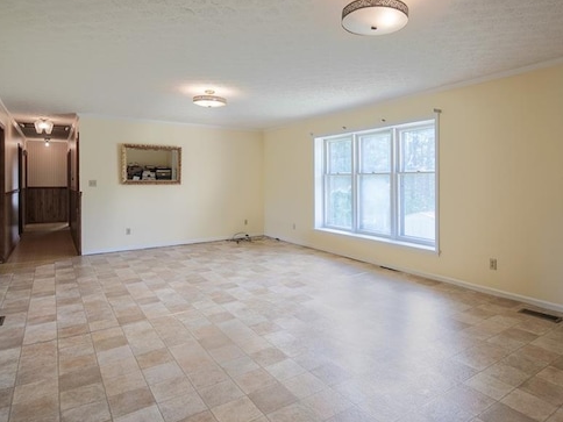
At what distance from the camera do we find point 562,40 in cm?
300

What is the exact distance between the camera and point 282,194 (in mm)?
8043

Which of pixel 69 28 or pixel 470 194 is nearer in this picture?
pixel 69 28

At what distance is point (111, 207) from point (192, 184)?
60.5 inches

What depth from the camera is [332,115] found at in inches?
255

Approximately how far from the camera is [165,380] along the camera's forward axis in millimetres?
2538

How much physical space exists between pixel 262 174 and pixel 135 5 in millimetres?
6046

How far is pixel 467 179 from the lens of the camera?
171 inches

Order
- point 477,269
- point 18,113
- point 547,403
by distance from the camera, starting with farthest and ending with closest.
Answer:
point 18,113 > point 477,269 > point 547,403

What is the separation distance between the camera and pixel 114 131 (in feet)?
23.0

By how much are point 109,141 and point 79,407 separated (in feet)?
18.3

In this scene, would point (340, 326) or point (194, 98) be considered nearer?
point (340, 326)

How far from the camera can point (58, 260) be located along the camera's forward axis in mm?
6308

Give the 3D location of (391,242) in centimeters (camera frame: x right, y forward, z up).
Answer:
(161, 543, -46)

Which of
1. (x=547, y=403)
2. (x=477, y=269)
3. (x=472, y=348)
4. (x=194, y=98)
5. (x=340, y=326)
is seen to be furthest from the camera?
(x=194, y=98)

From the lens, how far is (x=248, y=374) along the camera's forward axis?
2564 mm

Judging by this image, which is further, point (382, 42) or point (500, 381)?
point (382, 42)

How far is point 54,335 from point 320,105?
4.36 m

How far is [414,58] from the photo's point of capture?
3577 millimetres

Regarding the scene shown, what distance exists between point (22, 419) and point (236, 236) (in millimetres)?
6227

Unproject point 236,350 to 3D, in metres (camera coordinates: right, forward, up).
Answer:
(-0.34, 2.94, -1.07)

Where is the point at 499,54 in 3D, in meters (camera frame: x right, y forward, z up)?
(1.99, 3.37, 1.43)

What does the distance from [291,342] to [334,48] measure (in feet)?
8.30
